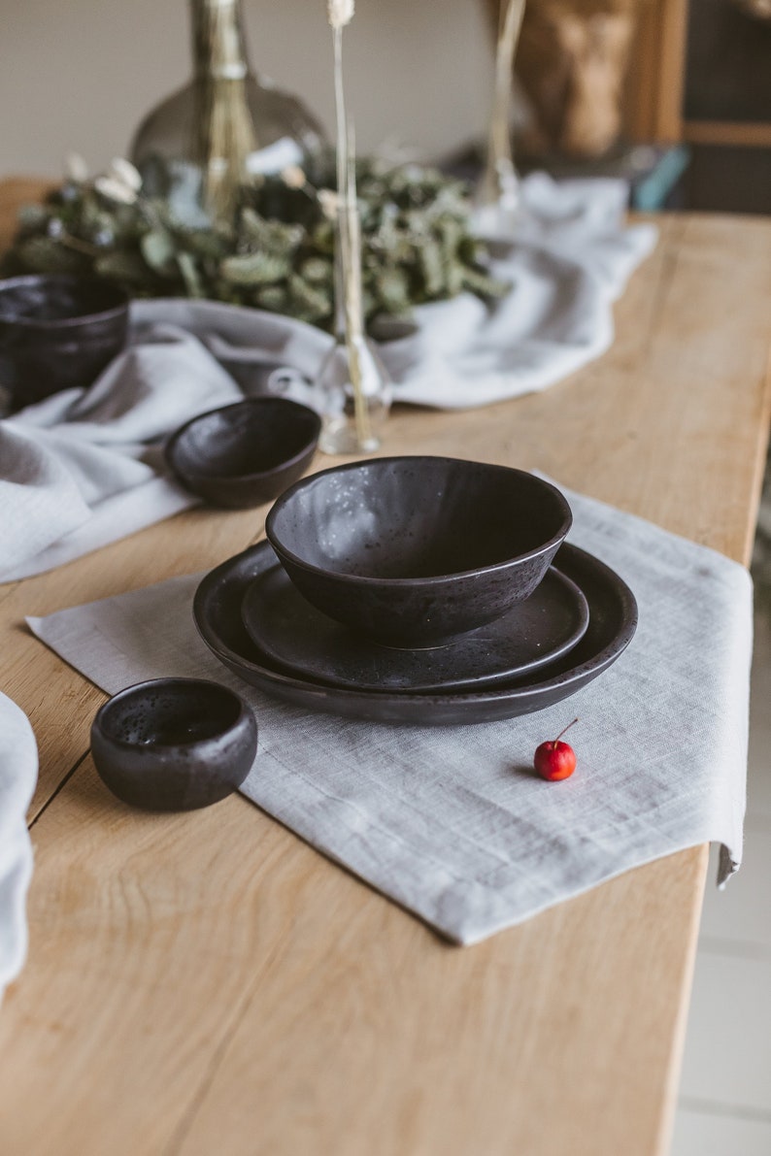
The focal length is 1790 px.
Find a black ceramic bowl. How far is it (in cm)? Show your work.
Location: (419, 544)
Edge pixels: (273, 546), (564, 536)
Span in pixels = sqrt((564 - 273)^2 + (546 - 536)^2) = 291 px
Actual span ≈ 16.9 cm
Depth = focal length * actual span / span in pixels = 1790 * 16.9 / 291 = 104.0 cm
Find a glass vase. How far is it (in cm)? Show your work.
Location: (351, 358)
Edge pixels: (347, 211), (353, 451)
Span in pixels = sqrt((353 - 347)^2 + (451 - 211)^2) = 240 px
Actual span ≈ 17.9 cm
Depth = focal length * actual span / span in pixels = 1790 * 17.9 / 240 = 133.5 cm
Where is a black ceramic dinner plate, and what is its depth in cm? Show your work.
Location: (422, 706)
Edge pixels: (204, 640), (620, 653)
Span in pixels = sqrt((620 - 204)^2 + (653 - 640)^2) = 416 px
Actual span ≈ 22.7 cm
Depth = focal length * actual span / span in pixels = 1790 * 22.7 / 416 = 97.7 cm
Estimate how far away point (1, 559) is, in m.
1.145
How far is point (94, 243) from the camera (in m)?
1.538
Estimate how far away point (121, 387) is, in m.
1.383
